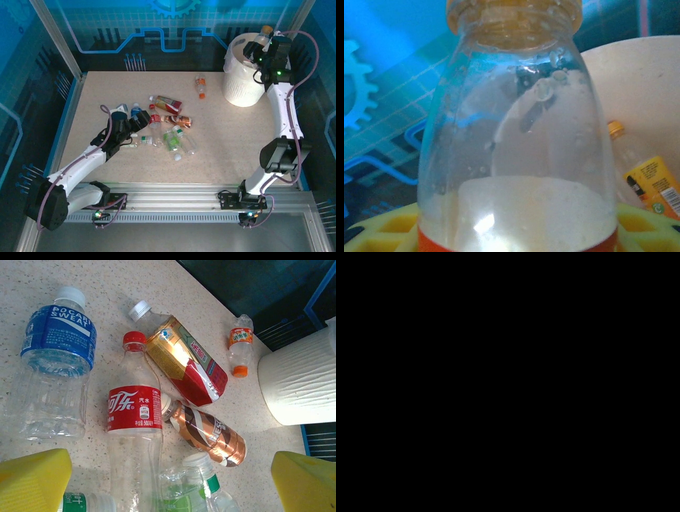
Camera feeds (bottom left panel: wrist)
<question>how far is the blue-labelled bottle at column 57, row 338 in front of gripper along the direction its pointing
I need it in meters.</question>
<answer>0.105</answer>
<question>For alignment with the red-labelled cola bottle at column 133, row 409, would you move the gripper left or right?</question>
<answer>left</answer>
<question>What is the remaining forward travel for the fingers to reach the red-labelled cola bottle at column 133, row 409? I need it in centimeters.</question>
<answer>10.8</answer>
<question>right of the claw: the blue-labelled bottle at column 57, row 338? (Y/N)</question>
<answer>N</answer>
